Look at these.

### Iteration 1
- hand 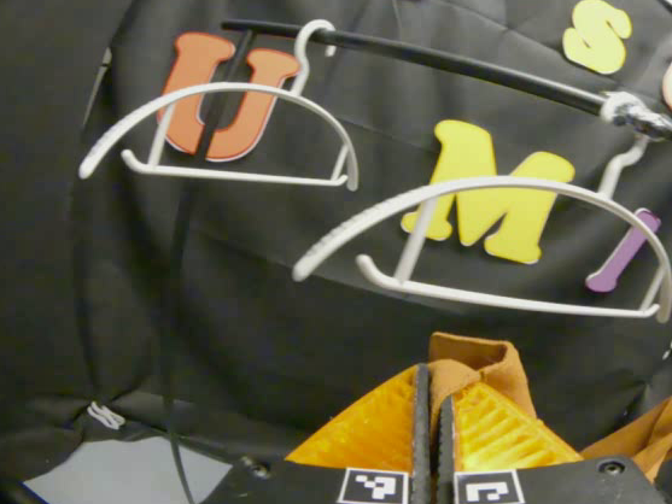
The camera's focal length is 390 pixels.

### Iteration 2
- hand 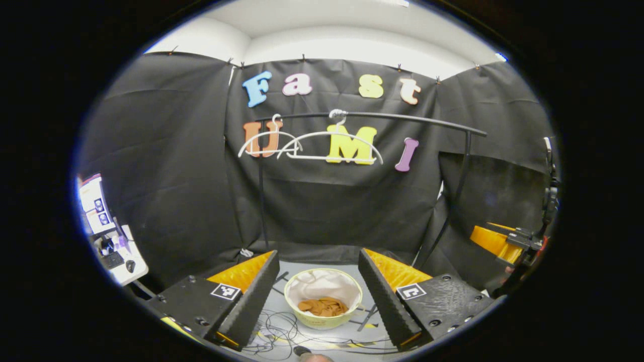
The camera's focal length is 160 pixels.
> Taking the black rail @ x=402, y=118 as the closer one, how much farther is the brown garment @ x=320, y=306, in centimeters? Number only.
30.0
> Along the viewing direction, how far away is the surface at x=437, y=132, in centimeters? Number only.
86.9
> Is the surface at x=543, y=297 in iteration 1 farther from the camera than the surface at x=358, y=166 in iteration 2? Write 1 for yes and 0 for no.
0
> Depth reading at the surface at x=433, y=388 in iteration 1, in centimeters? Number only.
12.4
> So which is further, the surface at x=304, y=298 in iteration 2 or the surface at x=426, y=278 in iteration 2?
surface at x=304, y=298 in iteration 2
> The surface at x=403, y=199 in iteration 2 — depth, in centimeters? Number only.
108.5
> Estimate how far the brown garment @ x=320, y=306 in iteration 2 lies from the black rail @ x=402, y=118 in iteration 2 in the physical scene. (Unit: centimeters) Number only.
109.2
